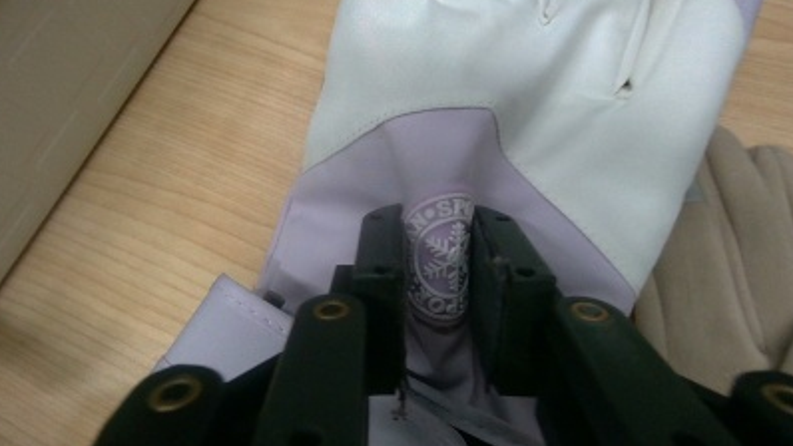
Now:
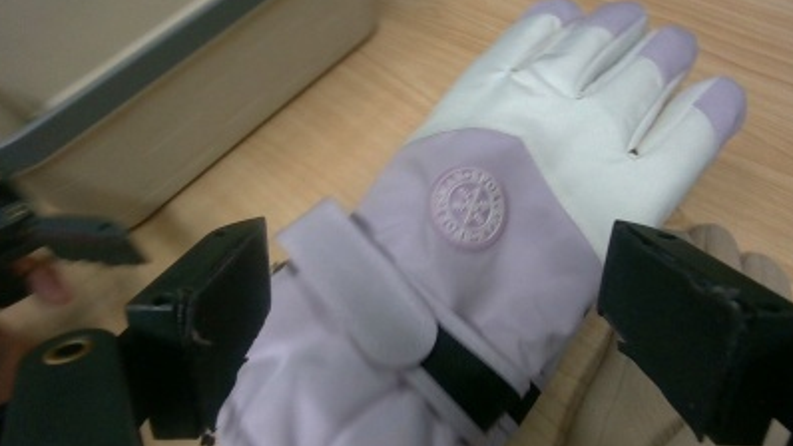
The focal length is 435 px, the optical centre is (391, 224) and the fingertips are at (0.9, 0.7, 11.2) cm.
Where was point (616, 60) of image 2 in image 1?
out of view
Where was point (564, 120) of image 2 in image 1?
[533, 59]
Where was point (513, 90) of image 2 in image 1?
[449, 24]
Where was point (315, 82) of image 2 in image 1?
[151, 69]
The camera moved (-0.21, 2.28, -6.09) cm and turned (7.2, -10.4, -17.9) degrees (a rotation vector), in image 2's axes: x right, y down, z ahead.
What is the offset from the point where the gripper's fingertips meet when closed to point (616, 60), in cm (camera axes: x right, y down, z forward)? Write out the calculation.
Same point in image 1: out of view, so can't triangulate
Estimated depth: about 17.6 cm
Right of the camera = (x - centre x) * depth / focal length = (616 - 391) * 17.6 / 435 = 9.1 cm
Down from the camera = (y - centre y) * depth / focal length = (60 - 224) * 17.6 / 435 = -6.6 cm
Offset = (right, down, depth) - fingertips = (9.1, -6.6, 17.6) - (0.9, 0.7, 11.2) = (8.2, -7.3, 6.4) cm
Between the fingers? no
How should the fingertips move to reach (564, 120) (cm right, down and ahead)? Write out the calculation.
Same point in image 1: (533, 59)
Lens distortion: small
Without the rotation = (533, 59) rotated by (-7.2, 10.4, 17.9) degrees = (659, 173)
Parallax in x = 659 - 564 = 95 px
Pixels from centre = 659 - 391 = 268 px
Depth = (focal length * move right - pixels from centre * move ahead) / parallax = (435 * (-0.21) - 268 * (-6.09)) / 95 = (-91.35 - (-1632.12)) / 95 = 1540.77 / 95 = 16.2 cm
Right of the camera = (x - centre x) * depth / focal length = (564 - 391) * 16.2 / 435 = 6.4 cm
Down from the camera = (y - centre y) * depth / focal length = (120 - 224) * 16.2 / 435 = -3.9 cm
Offset = (right, down, depth) - fingertips = (6.4, -3.9, 16.2) - (0.9, 0.7, 11.2) = (5.5, -4.6, 5.0) cm
Between the fingers? no
